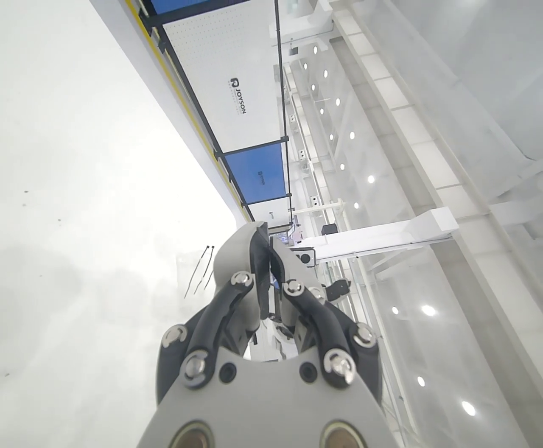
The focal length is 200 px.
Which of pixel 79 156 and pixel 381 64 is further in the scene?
pixel 381 64

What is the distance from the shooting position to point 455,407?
110.27 inches

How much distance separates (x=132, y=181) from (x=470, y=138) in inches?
165.92

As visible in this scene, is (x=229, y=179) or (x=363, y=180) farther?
(x=363, y=180)

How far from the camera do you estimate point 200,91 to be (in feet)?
5.923

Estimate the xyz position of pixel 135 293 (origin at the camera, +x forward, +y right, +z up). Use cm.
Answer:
(23.4, -16.5, -7.0)

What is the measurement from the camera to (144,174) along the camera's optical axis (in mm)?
291

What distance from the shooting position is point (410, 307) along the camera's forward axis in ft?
12.446

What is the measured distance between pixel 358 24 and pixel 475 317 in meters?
5.959

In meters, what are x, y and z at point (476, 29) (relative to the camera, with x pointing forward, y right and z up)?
(2.307, 2.748, 2.750)

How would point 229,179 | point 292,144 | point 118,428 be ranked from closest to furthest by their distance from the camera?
point 118,428
point 229,179
point 292,144

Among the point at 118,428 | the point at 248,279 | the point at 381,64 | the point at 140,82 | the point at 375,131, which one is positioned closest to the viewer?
the point at 248,279

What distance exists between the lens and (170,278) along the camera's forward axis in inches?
12.17

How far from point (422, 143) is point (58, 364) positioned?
15.365 ft

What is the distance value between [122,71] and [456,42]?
4.522 meters

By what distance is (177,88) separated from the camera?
1.706 m

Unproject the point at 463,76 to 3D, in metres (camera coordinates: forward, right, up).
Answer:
(2.619, 2.794, 2.302)

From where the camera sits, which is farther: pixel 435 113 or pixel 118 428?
pixel 435 113

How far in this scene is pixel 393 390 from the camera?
4206mm

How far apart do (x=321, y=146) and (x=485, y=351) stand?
19.296ft

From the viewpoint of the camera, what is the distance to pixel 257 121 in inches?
83.65

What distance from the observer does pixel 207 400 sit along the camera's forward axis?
0.186 feet

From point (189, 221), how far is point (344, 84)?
6.279m
